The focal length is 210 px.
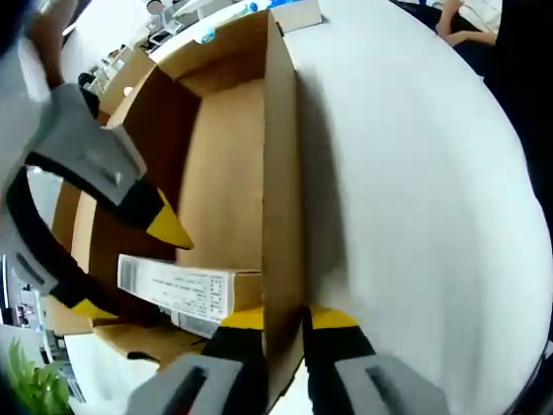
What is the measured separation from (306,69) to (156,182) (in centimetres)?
22.3

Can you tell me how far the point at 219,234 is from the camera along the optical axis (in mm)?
187

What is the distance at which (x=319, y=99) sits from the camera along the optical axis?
199 mm

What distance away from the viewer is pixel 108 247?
137 millimetres

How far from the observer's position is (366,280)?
137mm

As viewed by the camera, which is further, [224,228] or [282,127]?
[224,228]

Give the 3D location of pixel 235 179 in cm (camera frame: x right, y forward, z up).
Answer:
(-4.0, 20.0, 2.8)

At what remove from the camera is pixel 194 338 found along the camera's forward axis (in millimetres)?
130

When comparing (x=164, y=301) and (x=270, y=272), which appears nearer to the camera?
(x=270, y=272)

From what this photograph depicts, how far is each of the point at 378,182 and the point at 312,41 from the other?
25.3 cm

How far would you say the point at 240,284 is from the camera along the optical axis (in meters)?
0.10

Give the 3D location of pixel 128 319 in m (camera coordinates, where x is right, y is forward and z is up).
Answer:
(-0.136, 0.134, -0.100)

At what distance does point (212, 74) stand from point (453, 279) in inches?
13.11

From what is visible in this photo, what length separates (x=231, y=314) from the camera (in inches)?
3.73

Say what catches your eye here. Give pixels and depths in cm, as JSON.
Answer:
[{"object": "white table", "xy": [417, 175], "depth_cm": 14.6}, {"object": "raised lid", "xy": [279, 175], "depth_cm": 10.8}]

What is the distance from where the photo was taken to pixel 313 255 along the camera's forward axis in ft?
0.51

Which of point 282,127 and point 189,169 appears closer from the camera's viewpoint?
point 282,127

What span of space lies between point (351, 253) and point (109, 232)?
0.21 m
